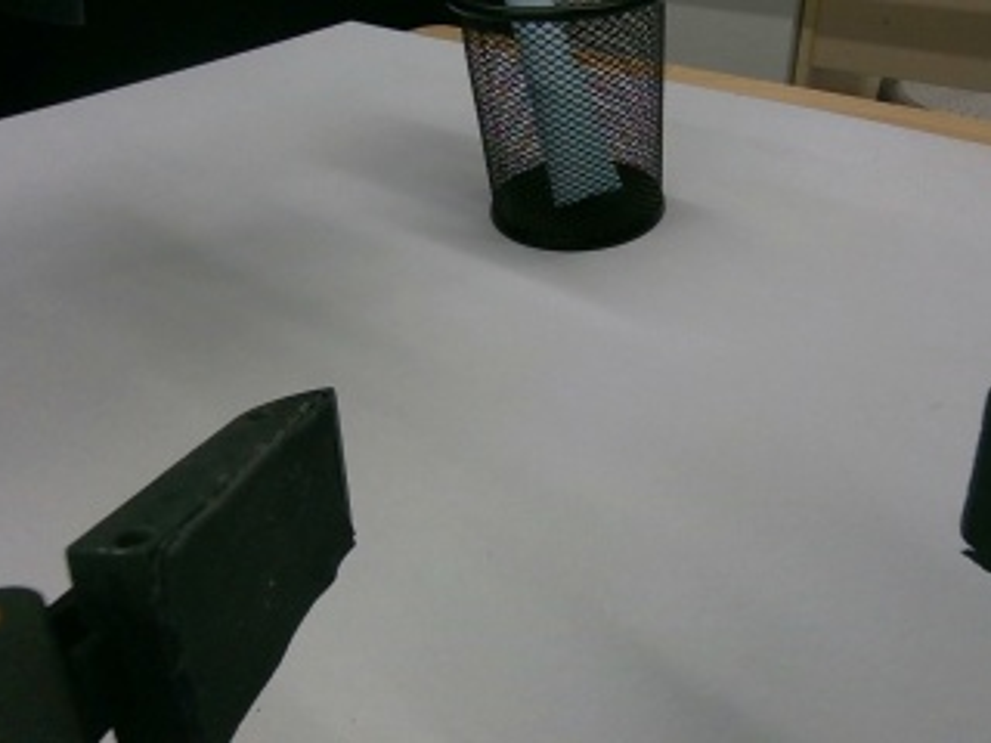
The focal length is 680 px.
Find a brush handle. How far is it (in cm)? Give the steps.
Pixel: (558, 116)
Opposite edges: (536, 116), (593, 101)
Size in the image = √((593 - 536)² + (116 - 101)²) = 59 px
True size ≈ 2.3 cm
Distance from the camera = focal length · true size / size in the image = 680 · 2.3 / 59 = 26.5 cm
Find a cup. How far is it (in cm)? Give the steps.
Pixel: (620, 131)
Opposite edges: (481, 125), (661, 125)
Size in the image = 661 - 481 = 180 px
True size ≈ 7.5 cm
Distance from the camera = focal length · true size / size in the image = 680 · 7.5 / 180 = 28.3 cm
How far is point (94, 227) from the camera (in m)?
0.334
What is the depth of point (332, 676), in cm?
15.6
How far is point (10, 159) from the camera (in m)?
0.406
